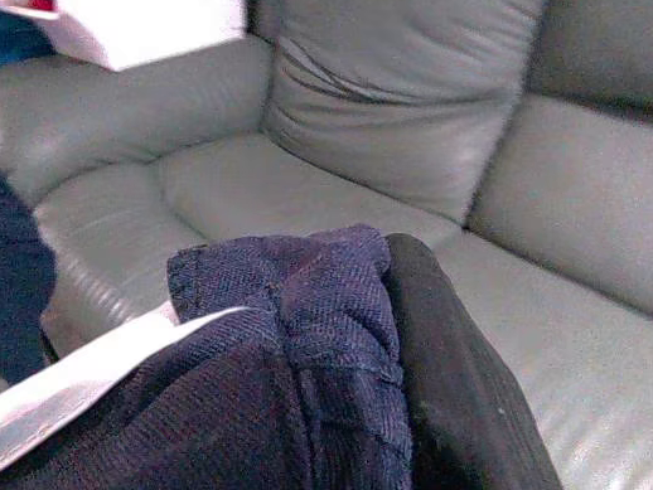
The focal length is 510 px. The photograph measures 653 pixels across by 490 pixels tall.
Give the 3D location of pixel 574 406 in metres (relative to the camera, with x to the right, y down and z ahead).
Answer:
(0.245, 0.159, 0.509)

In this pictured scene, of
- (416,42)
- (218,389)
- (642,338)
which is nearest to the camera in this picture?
(218,389)

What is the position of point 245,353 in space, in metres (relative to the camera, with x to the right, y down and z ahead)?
(-0.011, 0.014, 0.066)

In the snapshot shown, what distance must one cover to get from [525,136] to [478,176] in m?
0.088

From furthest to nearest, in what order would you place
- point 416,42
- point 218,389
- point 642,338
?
point 416,42
point 642,338
point 218,389

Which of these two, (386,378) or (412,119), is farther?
(412,119)

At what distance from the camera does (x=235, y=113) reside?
951 millimetres

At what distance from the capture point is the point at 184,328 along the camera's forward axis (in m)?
0.073

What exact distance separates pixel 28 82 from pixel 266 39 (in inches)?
17.26

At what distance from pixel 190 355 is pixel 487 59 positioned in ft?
2.450

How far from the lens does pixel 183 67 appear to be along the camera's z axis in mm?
911

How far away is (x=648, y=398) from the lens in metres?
0.515

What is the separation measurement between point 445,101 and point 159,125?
487 millimetres

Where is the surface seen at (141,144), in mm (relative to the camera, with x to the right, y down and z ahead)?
(-322, -175, 867)

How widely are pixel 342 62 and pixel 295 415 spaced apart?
2.700 ft

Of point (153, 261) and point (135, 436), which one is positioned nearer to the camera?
point (135, 436)

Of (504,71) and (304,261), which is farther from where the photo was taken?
(504,71)

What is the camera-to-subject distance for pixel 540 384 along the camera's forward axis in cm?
52.8

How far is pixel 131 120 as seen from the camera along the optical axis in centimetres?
84.9

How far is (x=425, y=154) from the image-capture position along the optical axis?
0.780 meters

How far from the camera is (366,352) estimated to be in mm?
65

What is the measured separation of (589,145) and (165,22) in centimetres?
72.2

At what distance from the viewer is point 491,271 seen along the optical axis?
0.679 metres
